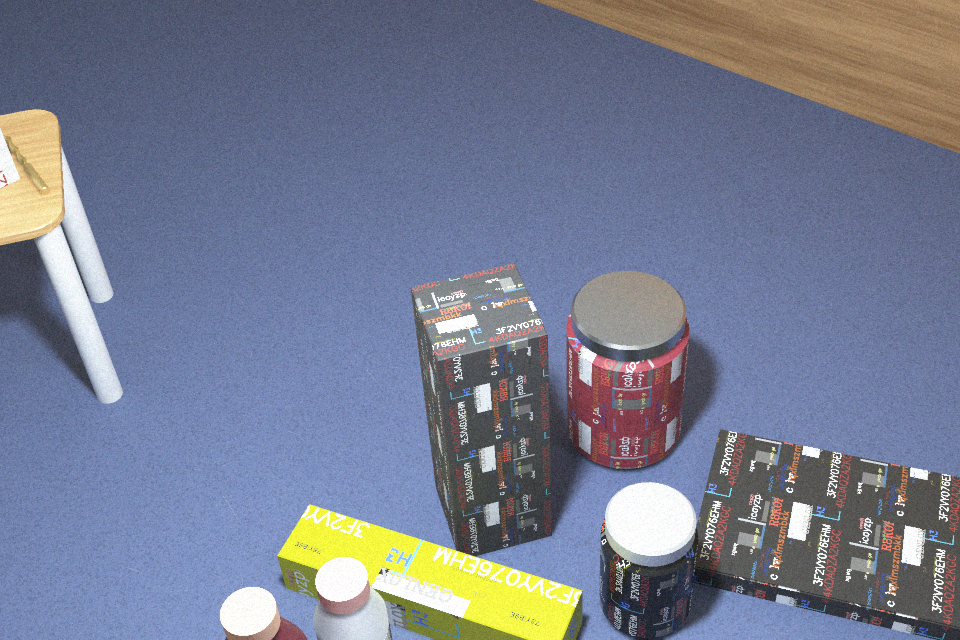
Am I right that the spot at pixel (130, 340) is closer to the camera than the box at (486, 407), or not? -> no
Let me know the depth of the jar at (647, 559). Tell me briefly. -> Estimated at 29.4 in.
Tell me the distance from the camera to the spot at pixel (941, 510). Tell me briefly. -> The spot at pixel (941, 510) sits about 33.4 in away.
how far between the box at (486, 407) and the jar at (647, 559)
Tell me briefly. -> Roughly 5.3 in in a straight line.
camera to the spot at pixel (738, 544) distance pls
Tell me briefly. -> It's 32.9 in away.
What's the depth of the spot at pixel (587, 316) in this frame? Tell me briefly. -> The camera is 33.2 in from the spot at pixel (587, 316).
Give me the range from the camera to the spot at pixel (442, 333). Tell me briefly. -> I'd estimate 29.0 in.
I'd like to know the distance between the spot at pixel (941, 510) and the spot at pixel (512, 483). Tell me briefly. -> Estimated: 11.7 in.
